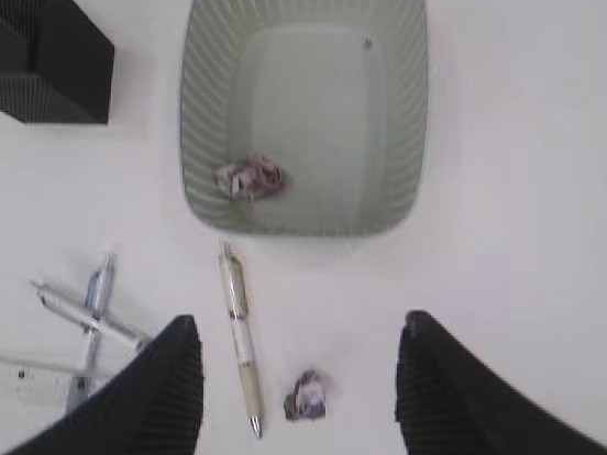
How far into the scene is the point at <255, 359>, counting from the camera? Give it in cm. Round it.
41
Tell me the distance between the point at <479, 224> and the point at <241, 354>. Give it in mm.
204
